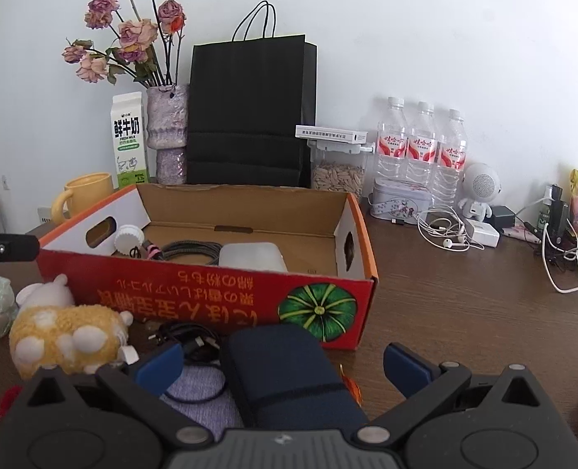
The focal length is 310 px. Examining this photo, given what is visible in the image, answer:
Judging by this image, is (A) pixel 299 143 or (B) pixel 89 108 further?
(B) pixel 89 108

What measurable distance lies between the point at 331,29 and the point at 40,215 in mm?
1363

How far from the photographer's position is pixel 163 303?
236mm

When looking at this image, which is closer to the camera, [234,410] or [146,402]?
[146,402]

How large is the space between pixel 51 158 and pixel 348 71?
3.652 feet

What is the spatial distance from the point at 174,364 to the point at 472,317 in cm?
30.4

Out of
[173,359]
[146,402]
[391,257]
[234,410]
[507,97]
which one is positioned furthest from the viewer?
[507,97]

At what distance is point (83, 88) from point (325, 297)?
105.4cm

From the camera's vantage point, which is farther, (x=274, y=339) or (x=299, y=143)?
(x=299, y=143)

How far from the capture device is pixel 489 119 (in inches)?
20.45

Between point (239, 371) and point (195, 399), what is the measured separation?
0.03 meters

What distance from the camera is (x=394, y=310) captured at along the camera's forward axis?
0.29 m

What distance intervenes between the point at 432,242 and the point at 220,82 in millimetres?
494

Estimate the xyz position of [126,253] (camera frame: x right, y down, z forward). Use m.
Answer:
(-0.212, 0.020, 0.363)

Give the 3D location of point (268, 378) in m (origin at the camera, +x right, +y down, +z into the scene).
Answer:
(-0.012, 0.084, 0.167)

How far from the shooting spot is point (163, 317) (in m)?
0.24

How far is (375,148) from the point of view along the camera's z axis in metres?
0.58

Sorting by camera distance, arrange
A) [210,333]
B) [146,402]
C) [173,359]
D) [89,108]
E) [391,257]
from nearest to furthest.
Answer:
[146,402] → [173,359] → [210,333] → [391,257] → [89,108]

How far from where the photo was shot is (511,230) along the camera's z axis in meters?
0.53

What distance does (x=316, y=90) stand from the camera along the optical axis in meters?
0.60

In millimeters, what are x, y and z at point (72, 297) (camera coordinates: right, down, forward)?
(-205, 53, 234)

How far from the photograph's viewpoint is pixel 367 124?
611 millimetres

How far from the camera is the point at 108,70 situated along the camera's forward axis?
0.54 m
